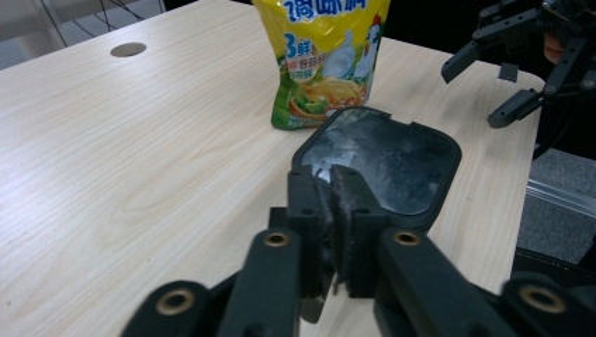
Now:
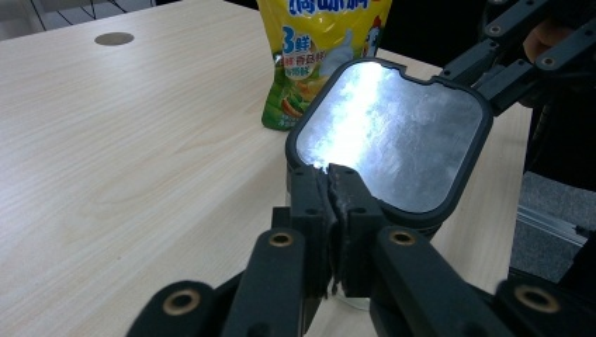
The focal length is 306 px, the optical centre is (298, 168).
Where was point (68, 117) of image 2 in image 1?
[93, 130]
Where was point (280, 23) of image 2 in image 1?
[281, 30]
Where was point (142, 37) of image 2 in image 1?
[154, 45]
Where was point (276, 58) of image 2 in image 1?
[280, 62]
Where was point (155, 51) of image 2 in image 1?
[167, 58]
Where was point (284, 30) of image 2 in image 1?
[286, 36]
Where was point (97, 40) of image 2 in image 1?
[113, 52]
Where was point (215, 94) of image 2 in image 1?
[226, 98]
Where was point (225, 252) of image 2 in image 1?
[243, 250]
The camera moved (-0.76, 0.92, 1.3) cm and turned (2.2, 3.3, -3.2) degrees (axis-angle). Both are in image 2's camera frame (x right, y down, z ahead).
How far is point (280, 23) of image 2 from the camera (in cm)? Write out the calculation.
Match in image 1: (281, 30)
Lens distortion: small
With the camera's turn undone = (281, 30) rotated by (-2.2, -3.3, 3.2) degrees = (271, 42)
Parallax in y = 42 − 23 = 19 px
Pixels from centre = 42 − 168 = -126 px
Depth = (focal length × move down − pixels from centre × move ahead) / parallax = (306 × 0.92 − (-126) × 1.3) / 19 = (281.52 − (-163.8)) / 19 = 445.32 / 19 = 23.4 cm
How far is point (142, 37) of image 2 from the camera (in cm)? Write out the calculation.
Match in image 1: (154, 45)
Lens distortion: small
With the camera's turn undone = (154, 45) rotated by (-2.2, -3.3, 3.2) degrees = (141, 47)
Parallax in y = 47 − 37 = 10 px
Pixels from centre = 47 − 168 = -121 px
Depth = (focal length × move down − pixels from centre × move ahead) / parallax = (306 × 0.92 − (-121) × 1.3) / 10 = (281.52 − (-157.3)) / 10 = 438.82 / 10 = 43.9 cm
